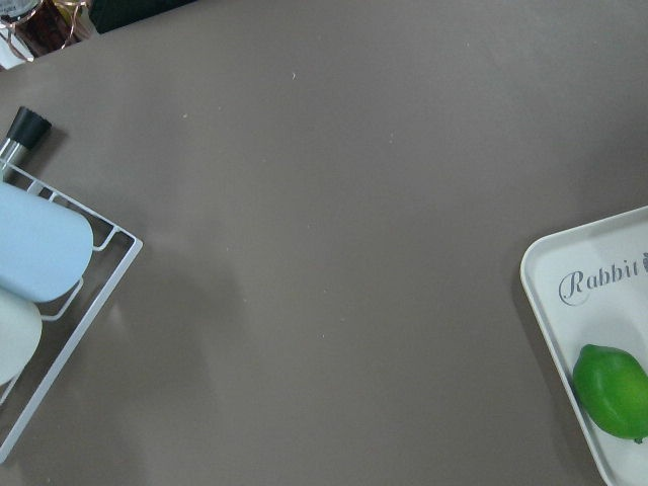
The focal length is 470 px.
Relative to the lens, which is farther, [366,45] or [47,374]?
[366,45]

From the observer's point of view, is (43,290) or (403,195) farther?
(403,195)

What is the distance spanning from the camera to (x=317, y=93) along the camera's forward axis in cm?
47.9

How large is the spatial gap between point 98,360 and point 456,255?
336 millimetres

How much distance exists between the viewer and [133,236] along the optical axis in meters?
0.442

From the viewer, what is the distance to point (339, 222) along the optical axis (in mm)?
440

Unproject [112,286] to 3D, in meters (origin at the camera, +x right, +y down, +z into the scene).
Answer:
(-0.197, 0.037, 0.438)

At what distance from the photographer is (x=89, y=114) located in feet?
1.627

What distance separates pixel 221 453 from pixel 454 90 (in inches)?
15.69

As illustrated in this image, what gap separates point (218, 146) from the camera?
47.3cm

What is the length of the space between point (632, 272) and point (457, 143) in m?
0.190

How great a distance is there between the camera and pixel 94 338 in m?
0.431

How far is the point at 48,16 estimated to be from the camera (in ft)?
1.842

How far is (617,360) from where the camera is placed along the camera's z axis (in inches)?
13.76

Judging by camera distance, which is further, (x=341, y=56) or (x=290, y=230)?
(x=341, y=56)

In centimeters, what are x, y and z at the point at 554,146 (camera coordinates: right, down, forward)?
(21.6, -9.4, 44.2)

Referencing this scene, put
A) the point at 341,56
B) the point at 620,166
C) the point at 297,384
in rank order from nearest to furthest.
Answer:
the point at 297,384
the point at 620,166
the point at 341,56

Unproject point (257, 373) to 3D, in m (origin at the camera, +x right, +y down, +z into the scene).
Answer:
(-0.058, 0.111, 0.410)

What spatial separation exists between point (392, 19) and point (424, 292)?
0.290 m

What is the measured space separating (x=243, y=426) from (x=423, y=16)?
0.439m

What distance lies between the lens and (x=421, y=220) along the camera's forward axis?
43.4cm

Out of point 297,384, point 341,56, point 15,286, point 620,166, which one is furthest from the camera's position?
point 341,56

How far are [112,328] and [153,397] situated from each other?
0.246 ft
